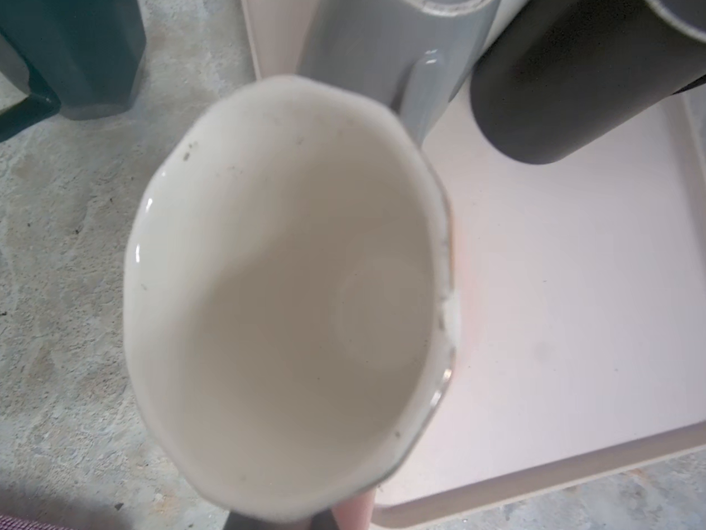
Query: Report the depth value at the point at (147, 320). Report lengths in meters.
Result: About 0.076 m.
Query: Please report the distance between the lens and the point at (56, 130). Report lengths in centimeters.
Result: About 19.6 cm.
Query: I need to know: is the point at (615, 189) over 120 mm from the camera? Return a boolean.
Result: True
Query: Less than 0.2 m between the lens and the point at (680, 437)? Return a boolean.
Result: False
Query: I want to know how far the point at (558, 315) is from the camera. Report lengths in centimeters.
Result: About 26.2 cm.
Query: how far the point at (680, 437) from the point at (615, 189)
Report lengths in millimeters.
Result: About 148 mm.
